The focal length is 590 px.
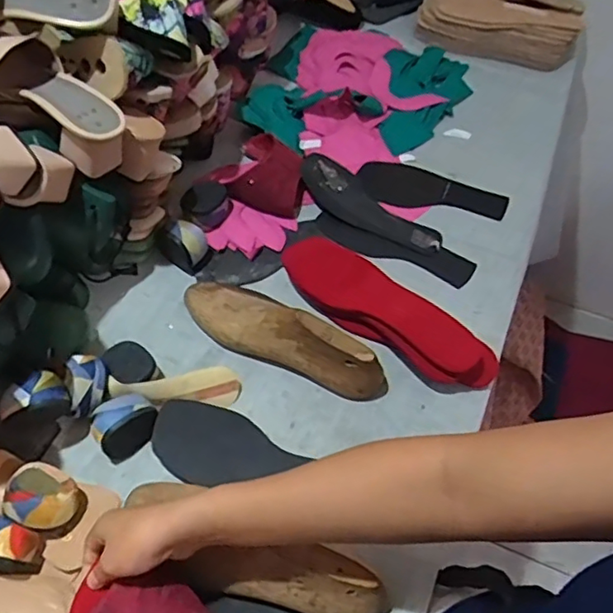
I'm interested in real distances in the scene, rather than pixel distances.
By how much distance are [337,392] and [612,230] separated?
1151 mm

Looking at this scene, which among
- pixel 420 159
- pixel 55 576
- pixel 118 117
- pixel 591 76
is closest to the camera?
pixel 55 576

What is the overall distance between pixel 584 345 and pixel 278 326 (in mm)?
1210

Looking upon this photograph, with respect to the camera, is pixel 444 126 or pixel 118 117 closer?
pixel 118 117

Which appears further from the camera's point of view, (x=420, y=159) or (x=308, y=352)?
(x=420, y=159)

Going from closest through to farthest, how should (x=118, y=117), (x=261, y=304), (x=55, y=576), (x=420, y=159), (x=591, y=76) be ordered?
(x=55, y=576)
(x=118, y=117)
(x=261, y=304)
(x=420, y=159)
(x=591, y=76)

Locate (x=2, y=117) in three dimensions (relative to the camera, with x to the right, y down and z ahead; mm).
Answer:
(-318, -198, 613)

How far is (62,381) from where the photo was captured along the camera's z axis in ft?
1.900

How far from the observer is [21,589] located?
51.1cm

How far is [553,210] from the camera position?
1420 mm

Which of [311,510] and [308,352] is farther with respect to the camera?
[308,352]

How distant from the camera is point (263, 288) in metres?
0.722

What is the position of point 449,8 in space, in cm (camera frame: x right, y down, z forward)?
(24.8, -51.6, 101.4)

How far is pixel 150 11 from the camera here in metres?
0.624

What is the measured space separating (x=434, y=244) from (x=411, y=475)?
16.92 inches

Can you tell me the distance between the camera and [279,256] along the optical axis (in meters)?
0.737

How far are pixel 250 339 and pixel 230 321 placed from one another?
0.111ft

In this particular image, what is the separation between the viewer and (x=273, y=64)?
3.199ft

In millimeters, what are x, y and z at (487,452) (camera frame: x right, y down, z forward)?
(112, 91, 364)

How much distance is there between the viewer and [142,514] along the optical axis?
447 mm

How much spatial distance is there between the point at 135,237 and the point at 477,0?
750 mm

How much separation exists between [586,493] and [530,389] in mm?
1167

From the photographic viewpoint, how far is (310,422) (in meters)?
0.612
